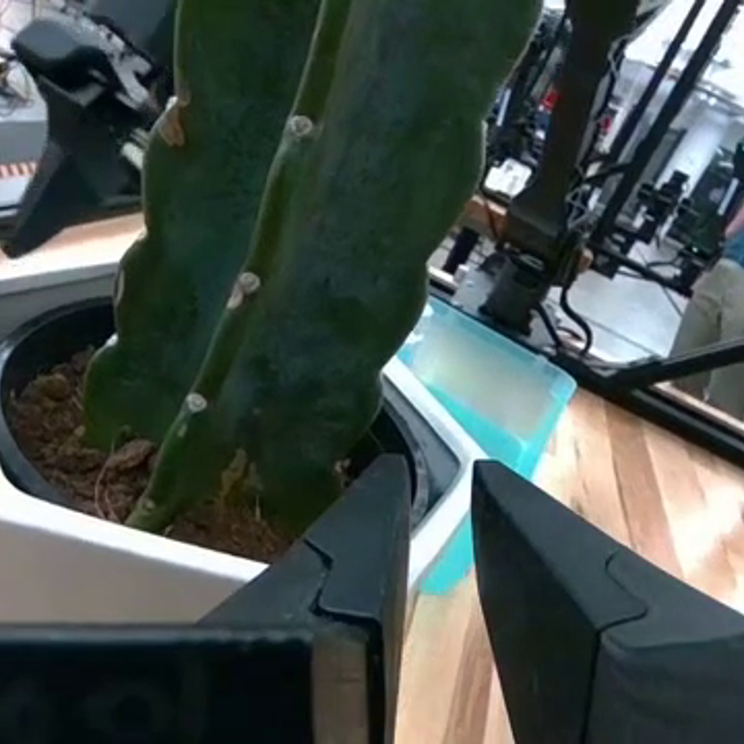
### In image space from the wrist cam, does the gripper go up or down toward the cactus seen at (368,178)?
up

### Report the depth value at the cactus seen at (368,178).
13.6 cm

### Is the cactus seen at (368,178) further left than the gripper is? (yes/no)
yes

